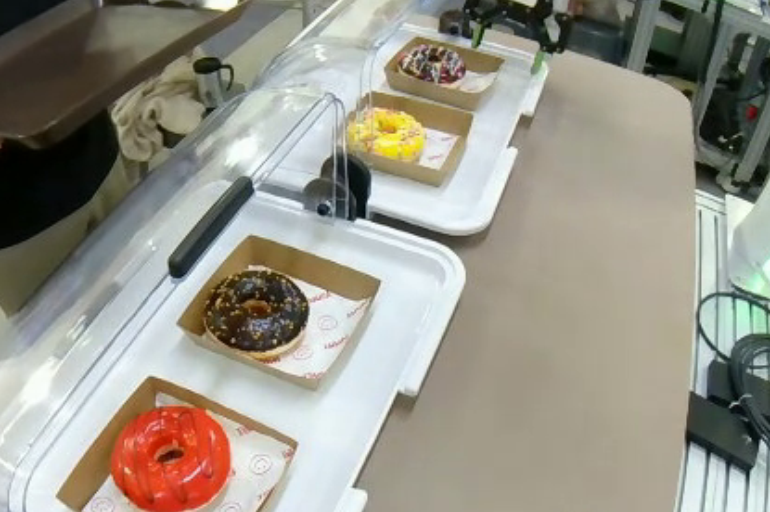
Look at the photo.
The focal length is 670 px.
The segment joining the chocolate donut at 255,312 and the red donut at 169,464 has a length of 0.166 m.
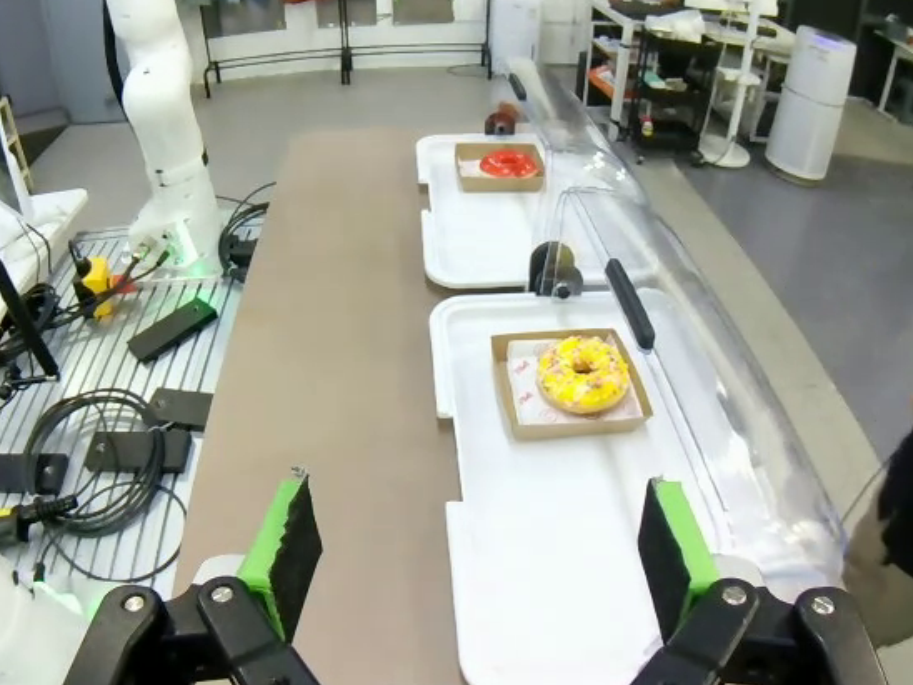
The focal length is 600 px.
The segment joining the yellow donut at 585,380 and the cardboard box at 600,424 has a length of 0.049 m.
